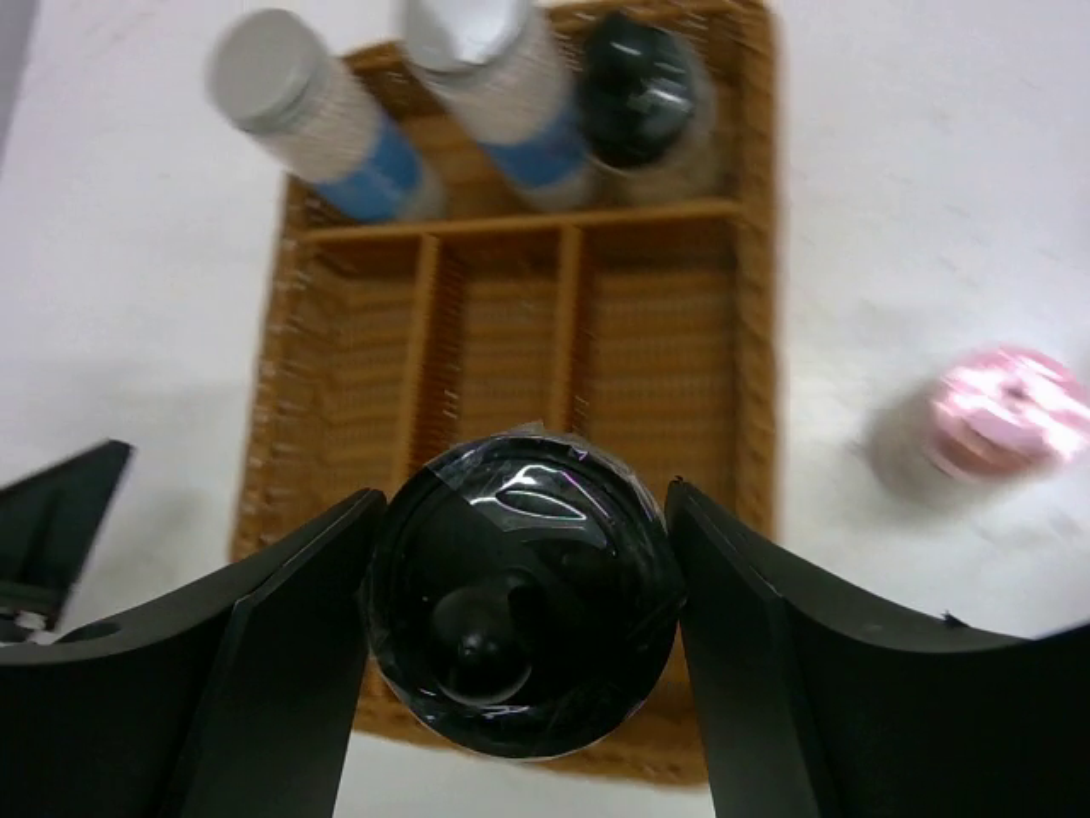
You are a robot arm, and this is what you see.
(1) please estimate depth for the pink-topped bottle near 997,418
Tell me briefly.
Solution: Around 23.5 cm.
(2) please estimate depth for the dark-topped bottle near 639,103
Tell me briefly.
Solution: Around 28.6 cm.
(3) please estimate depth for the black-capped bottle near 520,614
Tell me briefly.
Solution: Around 11.1 cm.
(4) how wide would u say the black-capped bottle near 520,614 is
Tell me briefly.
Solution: roughly 5.8 cm
